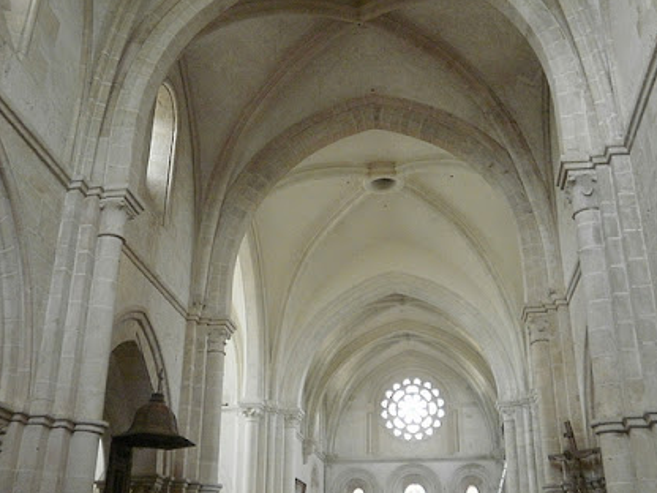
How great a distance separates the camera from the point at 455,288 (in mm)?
24068

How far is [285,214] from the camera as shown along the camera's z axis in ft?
68.8

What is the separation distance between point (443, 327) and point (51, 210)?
21.1m

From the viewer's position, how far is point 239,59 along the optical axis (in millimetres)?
15105

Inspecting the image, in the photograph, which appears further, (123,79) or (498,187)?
(498,187)

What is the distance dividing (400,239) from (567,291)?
9.61m

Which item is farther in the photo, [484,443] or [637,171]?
[484,443]

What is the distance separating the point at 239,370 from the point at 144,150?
451 inches

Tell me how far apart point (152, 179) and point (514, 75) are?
6544mm

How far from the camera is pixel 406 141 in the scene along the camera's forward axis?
19181 mm

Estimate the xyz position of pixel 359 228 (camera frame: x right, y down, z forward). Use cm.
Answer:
(81, -48, 2262)

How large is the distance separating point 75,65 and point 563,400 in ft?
29.8

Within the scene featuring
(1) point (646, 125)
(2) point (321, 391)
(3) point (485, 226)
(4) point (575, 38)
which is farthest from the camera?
(2) point (321, 391)

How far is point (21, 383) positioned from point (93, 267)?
1.70 metres

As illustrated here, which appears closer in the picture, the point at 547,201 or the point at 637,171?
the point at 637,171

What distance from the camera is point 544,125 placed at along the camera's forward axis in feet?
49.6

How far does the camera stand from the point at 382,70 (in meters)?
16.2

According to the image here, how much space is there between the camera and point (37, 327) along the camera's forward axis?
965cm

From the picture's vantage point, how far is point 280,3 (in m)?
14.0

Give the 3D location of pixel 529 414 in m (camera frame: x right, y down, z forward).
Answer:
(4.92, 4.10, 21.37)

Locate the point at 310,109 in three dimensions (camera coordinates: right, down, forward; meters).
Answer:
(-0.35, -2.66, 16.66)

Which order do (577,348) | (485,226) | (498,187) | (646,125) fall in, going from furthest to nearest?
(485,226) → (498,187) → (577,348) → (646,125)

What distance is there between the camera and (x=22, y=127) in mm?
9387
